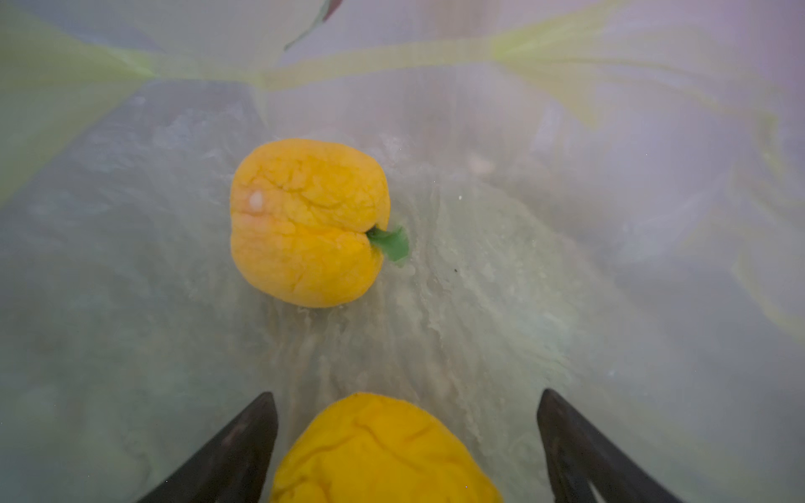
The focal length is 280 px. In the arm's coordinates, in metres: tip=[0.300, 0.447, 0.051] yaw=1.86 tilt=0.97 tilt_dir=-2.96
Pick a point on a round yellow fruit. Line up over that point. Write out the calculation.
Round yellow fruit: pixel (308, 198)
Spot straight below the gripper: (401, 405)
Error right in the picture ~ -0.036 m
Error up in the picture ~ 0.061 m
Picture right, in the arm's axes = (cos(yaw), sin(yaw)) = (cos(1.86), sin(1.86)) = (-0.285, 0.958)
Picture up, in the arm's axes = (-sin(yaw), cos(yaw)) = (-0.958, -0.285)
Move = error right * picture right + error up * picture up = -0.036 * (-0.285, 0.958) + 0.061 * (-0.958, -0.285) = (-0.048, -0.052) m
New position = tip + move = (0.300, 0.447) + (-0.048, -0.052) = (0.252, 0.395) m
Distance to move = sqrt((-0.048)**2 + (-0.052)**2) = 0.071 m
Lined up before the move (within 0.02 m)? 0.071 >= 0.02, so no
